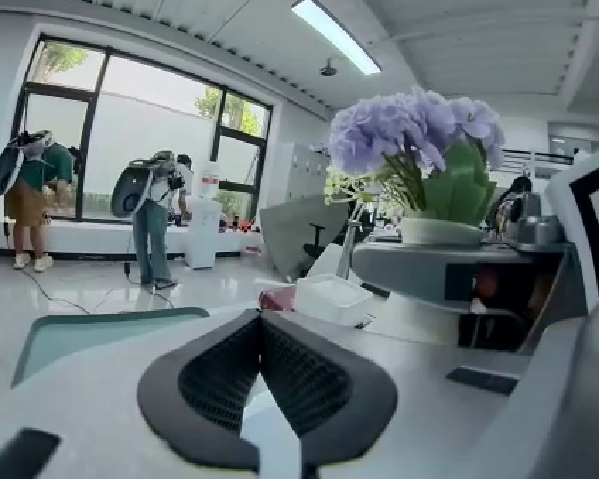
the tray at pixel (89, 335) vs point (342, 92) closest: tray at pixel (89, 335)
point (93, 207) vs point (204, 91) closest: point (93, 207)
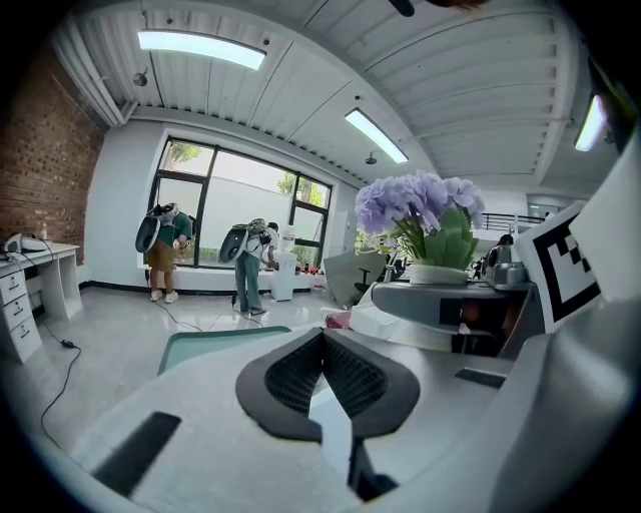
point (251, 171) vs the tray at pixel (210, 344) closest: tray at pixel (210, 344)
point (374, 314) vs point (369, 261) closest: point (374, 314)
